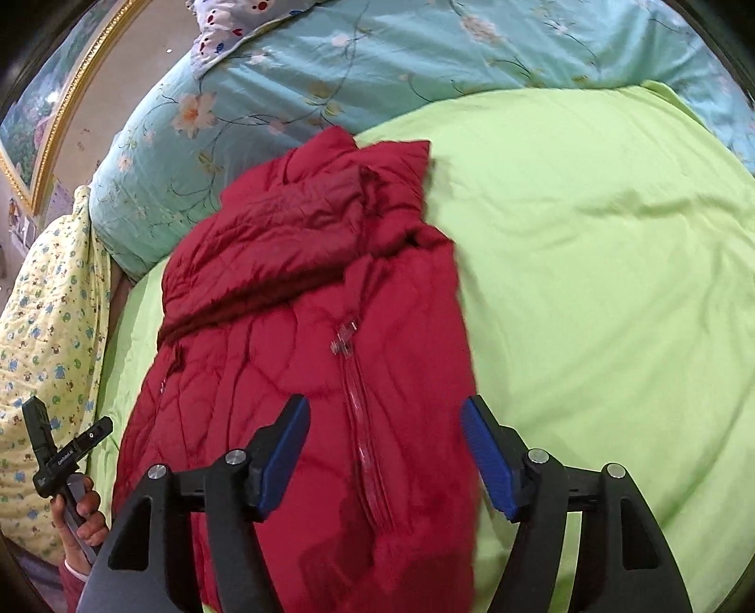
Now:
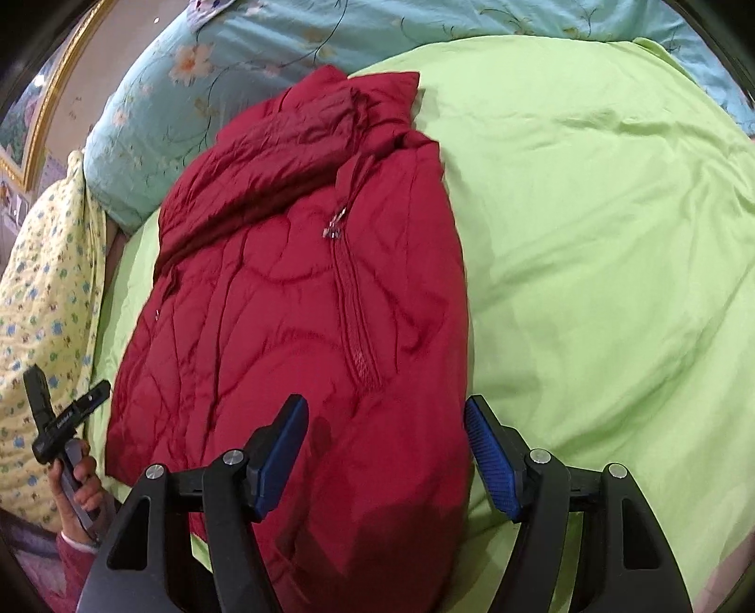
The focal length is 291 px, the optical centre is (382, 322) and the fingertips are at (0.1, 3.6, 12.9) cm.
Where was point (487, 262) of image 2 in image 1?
[502, 401]
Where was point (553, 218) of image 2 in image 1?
[572, 343]
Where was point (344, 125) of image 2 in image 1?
[352, 215]
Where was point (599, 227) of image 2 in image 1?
[619, 347]
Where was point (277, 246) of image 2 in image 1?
[284, 349]
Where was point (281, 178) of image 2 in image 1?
[286, 272]
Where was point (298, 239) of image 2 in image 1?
[306, 346]
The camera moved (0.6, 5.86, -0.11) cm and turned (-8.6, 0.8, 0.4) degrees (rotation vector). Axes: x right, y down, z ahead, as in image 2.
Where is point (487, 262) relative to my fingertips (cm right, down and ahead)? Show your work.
In image 1: (502, 401)
Lens distortion: too large to triangulate
Depth by eye ≈ 17.1 cm
Right of the camera ≈ 6.6 cm
Down from the camera ≈ -3.8 cm
Offset = (right, down, depth) − fingertips = (6.6, -3.8, 17.1) − (0.1, 3.6, 12.9) = (6.5, -7.4, 4.2) cm
If I closed now, would that point be between the fingertips? no
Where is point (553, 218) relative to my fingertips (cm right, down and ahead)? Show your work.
In image 1: (572, 343)
Lens distortion: too large to triangulate
Depth by eye ≈ 16.0 cm
Right of the camera ≈ 11.4 cm
Down from the camera ≈ -7.0 cm
Offset = (right, down, depth) − fingertips = (11.4, -7.0, 16.0) − (0.1, 3.6, 12.9) = (11.3, -10.6, 3.1) cm
If I closed now, would that point be between the fingertips? no
